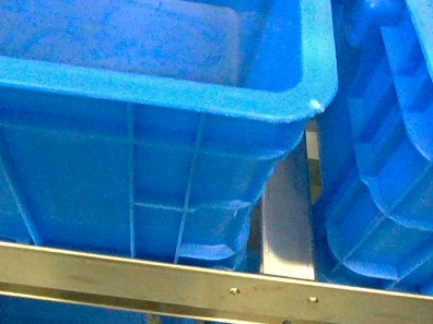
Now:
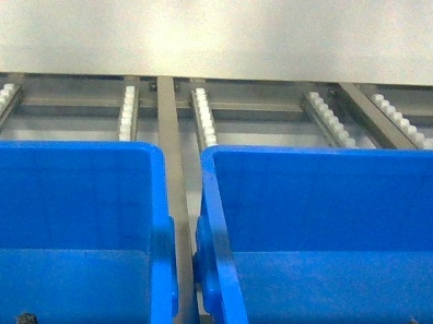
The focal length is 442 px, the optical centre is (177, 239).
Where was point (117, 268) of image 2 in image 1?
[200, 26]
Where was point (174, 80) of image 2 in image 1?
out of view
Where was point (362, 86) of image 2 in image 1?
out of view
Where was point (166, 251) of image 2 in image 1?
out of view
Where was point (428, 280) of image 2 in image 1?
out of view
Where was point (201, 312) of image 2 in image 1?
hidden
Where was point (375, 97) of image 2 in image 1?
out of view
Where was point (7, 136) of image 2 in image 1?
out of view
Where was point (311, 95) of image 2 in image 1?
out of view
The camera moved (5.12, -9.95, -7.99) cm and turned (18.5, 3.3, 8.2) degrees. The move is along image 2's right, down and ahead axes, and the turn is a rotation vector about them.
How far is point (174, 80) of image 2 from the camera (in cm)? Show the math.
Same point in image 1: out of view, so can't triangulate
Depth ≈ 108.3 cm
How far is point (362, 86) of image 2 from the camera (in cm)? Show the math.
Same point in image 1: out of view, so can't triangulate
Depth ≈ 109.9 cm
